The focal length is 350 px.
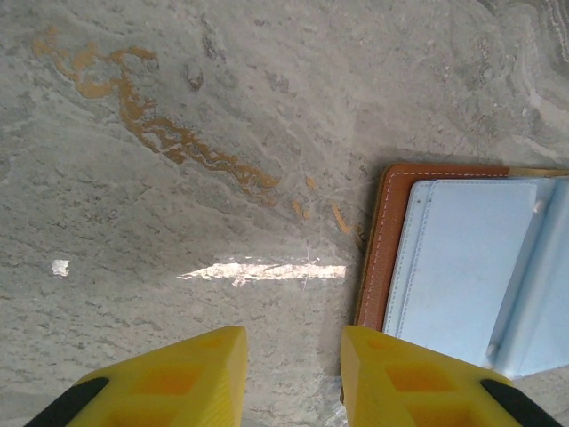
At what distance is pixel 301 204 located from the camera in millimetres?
117

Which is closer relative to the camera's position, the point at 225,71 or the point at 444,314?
the point at 225,71

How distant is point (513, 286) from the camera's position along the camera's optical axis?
0.511ft

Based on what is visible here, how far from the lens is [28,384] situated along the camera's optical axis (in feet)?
0.36

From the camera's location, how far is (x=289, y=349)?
0.14 m

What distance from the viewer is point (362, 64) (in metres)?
0.11

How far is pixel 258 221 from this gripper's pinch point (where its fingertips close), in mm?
41

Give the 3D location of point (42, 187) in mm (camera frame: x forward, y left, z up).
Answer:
(93, 66, 7)

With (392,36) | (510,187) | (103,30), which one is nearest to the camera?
(103,30)

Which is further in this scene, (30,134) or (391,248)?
(391,248)

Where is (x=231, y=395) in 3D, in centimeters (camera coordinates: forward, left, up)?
(7.4, 1.2, -3.9)

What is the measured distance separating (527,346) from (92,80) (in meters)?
0.20

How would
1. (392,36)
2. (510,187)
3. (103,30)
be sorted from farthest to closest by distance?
(510,187)
(392,36)
(103,30)

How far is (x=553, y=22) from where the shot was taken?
0.12 metres

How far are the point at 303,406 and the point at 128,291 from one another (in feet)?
0.30

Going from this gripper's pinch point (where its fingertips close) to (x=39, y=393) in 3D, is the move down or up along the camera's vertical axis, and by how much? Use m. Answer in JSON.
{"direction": "down", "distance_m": 0.023}

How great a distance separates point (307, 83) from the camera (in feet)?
0.34

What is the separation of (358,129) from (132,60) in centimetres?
6.9

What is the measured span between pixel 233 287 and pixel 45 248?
0.187 ft

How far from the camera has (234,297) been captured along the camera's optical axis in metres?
0.12

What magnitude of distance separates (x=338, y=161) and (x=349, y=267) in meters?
0.04

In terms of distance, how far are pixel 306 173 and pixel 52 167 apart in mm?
72

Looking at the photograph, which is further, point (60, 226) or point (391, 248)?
point (391, 248)

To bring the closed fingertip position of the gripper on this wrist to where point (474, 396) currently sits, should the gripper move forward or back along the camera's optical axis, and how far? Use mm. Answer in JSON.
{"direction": "back", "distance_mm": 36}

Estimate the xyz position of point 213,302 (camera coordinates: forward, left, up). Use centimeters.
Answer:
(12.0, 2.6, -3.1)

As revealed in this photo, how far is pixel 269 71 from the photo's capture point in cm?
10.0

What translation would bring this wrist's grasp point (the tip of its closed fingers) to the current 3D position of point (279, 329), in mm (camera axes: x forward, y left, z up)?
(39, 5, -9)
